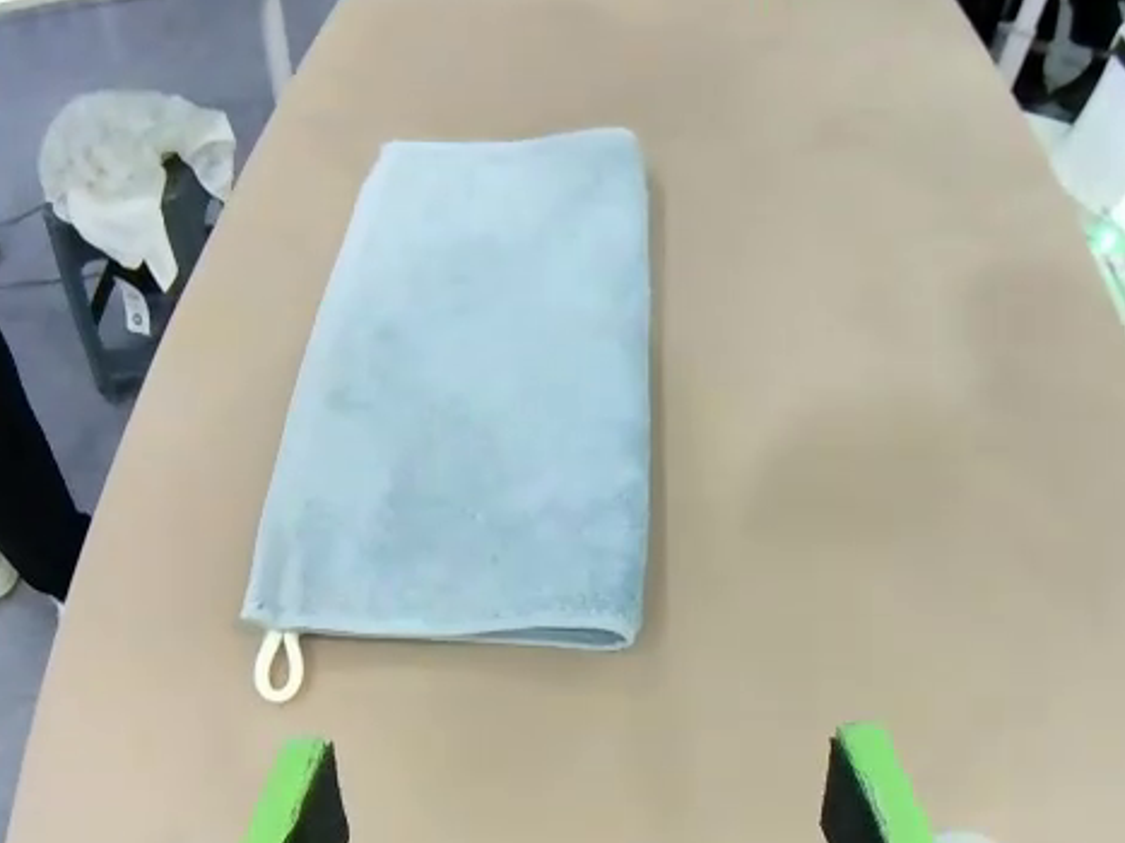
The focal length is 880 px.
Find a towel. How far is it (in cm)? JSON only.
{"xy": [468, 391], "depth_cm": 43.5}
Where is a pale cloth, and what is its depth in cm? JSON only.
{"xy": [131, 162], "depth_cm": 117.3}
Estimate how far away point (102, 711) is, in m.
0.34
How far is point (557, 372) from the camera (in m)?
0.44
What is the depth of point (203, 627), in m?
0.37
